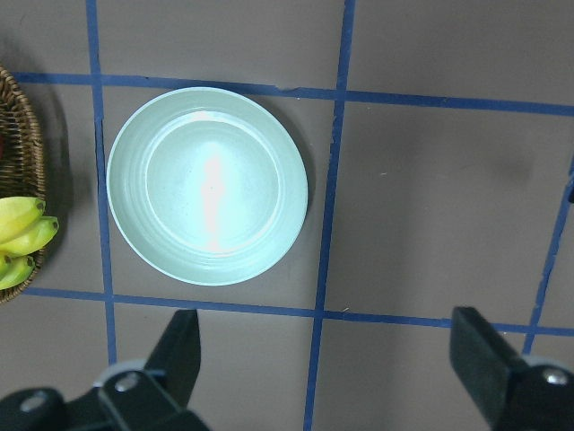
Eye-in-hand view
How far off is the plate near <206, 180> from the fingertips in each gripper direction?
1) right by 4.1 inches / up by 0.7 inches / forward by 10.6 inches 2) left by 4.1 inches / up by 0.7 inches / forward by 10.6 inches
2
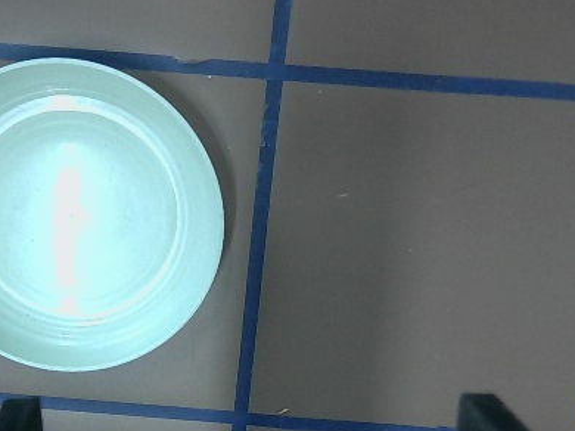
How far off is the plate near <64, 205> from the fingertips in each gripper direction?
1) right by 4.1 inches / up by 0.1 inches / forward by 11.1 inches 2) left by 4.1 inches / up by 0.1 inches / forward by 11.1 inches
2
